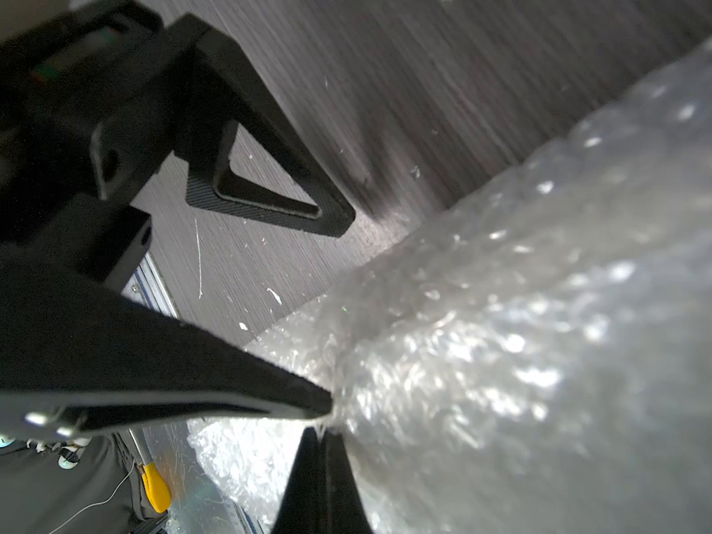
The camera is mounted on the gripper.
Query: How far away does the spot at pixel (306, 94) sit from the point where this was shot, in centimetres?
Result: It's roughly 14.8 centimetres from the lens.
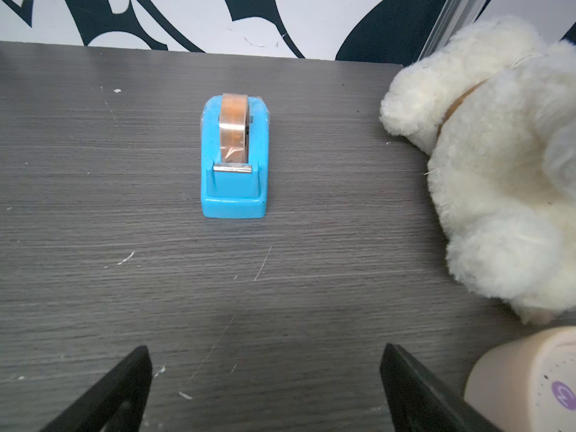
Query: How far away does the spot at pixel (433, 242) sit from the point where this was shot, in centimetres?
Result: It's roughly 19.8 centimetres from the lens.
